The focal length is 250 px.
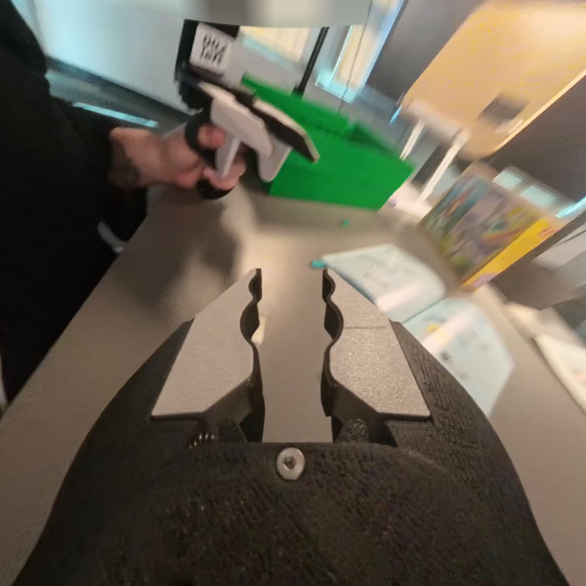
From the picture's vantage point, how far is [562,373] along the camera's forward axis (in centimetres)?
36.4

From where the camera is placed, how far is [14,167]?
5.97 inches

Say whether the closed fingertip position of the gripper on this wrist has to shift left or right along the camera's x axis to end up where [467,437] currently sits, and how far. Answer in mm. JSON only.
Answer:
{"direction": "right", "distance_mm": 41}

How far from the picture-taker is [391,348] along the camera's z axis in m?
0.08

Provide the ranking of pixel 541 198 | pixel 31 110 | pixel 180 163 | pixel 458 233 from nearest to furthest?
pixel 31 110 → pixel 180 163 → pixel 458 233 → pixel 541 198

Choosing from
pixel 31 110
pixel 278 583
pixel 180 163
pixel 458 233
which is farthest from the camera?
pixel 458 233

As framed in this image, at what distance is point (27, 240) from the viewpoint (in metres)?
0.15

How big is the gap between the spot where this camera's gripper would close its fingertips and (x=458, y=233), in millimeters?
447

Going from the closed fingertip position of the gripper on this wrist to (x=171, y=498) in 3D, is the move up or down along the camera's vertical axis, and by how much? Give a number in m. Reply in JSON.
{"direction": "down", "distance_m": 0.051}

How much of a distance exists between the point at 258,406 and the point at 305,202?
0.34m

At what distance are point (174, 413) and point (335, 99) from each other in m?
3.08

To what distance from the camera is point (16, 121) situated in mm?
158

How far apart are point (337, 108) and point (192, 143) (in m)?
2.87

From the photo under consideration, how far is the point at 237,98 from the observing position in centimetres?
24.0

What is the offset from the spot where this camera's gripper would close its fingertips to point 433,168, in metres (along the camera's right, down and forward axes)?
(0.887, -0.771, 1.398)

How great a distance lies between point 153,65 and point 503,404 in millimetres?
3231

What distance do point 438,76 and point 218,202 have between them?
0.66 metres

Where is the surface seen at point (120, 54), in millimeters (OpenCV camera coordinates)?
(-1494, -2068, 2129)

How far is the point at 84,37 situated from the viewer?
6.723 feet

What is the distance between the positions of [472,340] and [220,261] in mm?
310

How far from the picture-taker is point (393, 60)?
1.19 m

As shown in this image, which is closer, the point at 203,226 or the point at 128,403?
the point at 128,403

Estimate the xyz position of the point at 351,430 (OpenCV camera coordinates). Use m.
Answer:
(0.014, 0.033, 0.059)

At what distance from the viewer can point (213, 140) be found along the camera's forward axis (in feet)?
0.70

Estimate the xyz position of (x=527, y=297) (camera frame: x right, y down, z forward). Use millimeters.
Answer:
(481, 8, 503)

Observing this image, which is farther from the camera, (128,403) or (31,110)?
(31,110)

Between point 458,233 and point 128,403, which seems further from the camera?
point 458,233
